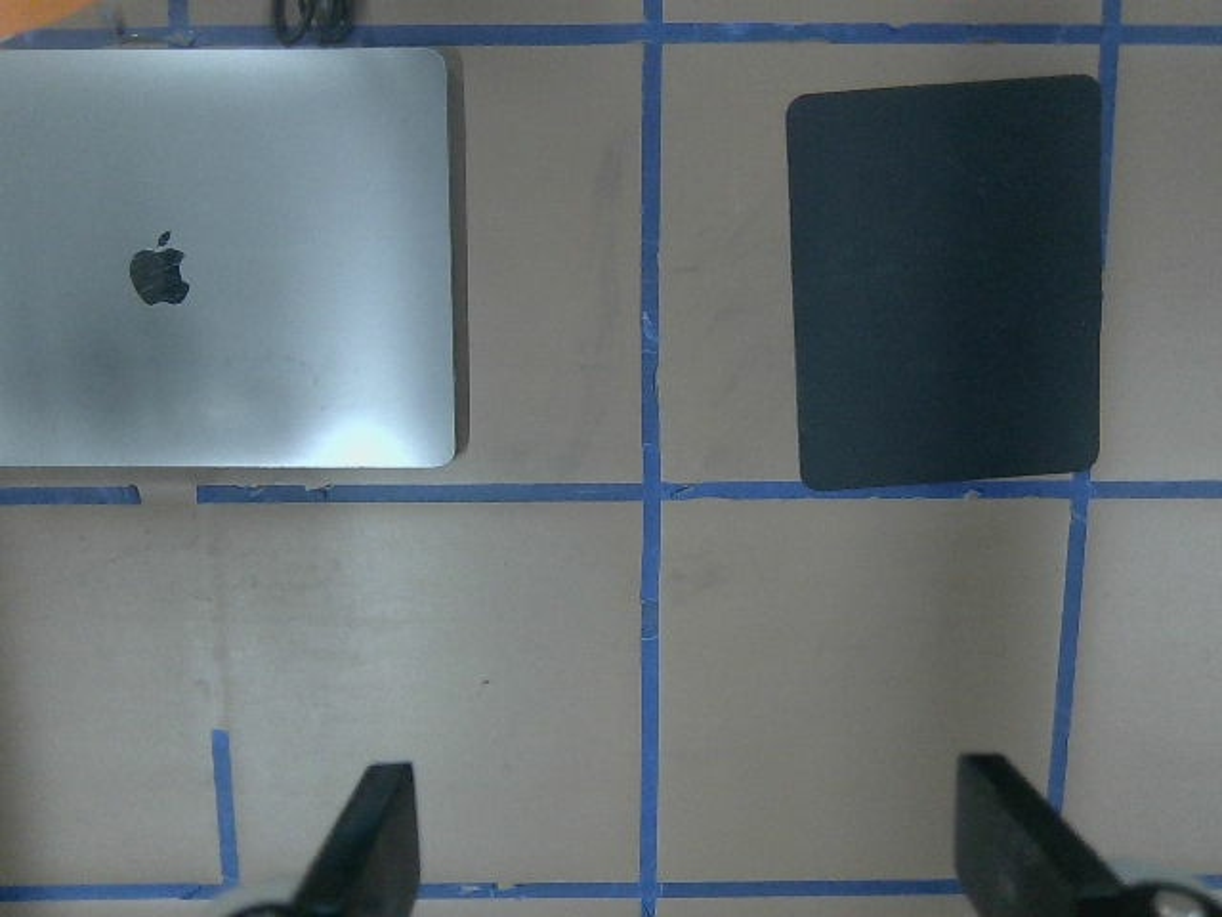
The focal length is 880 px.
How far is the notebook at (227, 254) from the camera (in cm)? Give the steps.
Physical size: about 21.4 cm
Edge pixels: (227, 50), (227, 465)
Size in pixels = 465 - 50 = 415 px
Depth = focal length * physical size / size in pixels = 880 * 21.4 / 415 = 45.4 cm
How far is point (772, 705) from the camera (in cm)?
50.7
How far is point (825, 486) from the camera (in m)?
0.488
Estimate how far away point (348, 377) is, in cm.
47.1
